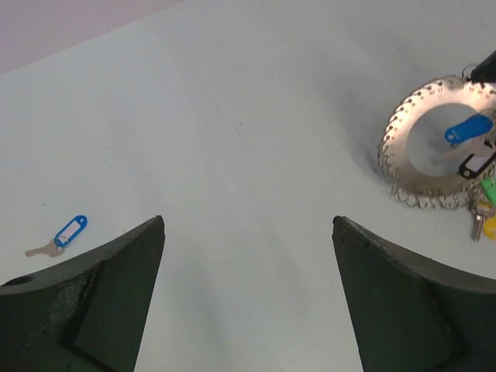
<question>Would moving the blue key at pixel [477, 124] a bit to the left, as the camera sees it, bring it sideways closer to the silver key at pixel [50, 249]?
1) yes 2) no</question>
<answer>1)</answer>
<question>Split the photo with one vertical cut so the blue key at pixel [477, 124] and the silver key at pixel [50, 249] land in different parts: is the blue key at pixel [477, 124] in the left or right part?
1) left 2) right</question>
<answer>2)</answer>
